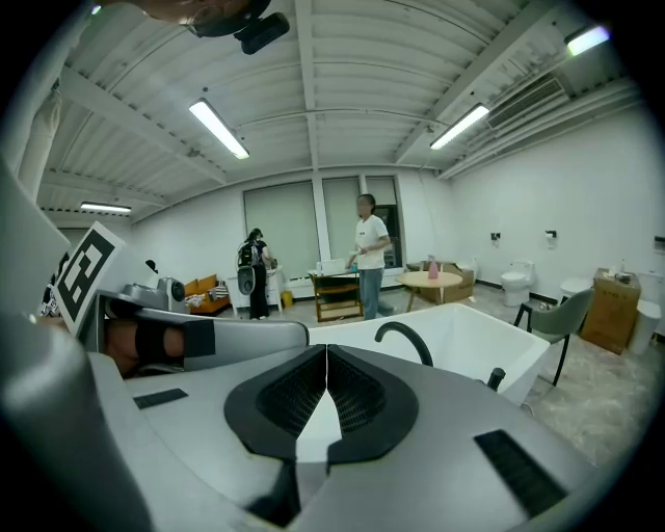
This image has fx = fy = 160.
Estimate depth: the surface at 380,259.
About 1.58 meters from the camera.

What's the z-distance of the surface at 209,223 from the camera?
It's about 2.95 meters away.

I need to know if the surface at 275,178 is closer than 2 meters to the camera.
no

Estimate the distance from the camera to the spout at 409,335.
Estimated at 0.32 meters.

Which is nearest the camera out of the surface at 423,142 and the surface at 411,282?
Looks like the surface at 411,282.

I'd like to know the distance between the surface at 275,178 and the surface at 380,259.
Roughly 2.81 meters in a straight line.

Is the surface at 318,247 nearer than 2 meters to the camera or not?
no

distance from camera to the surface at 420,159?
That's 2.85 meters.

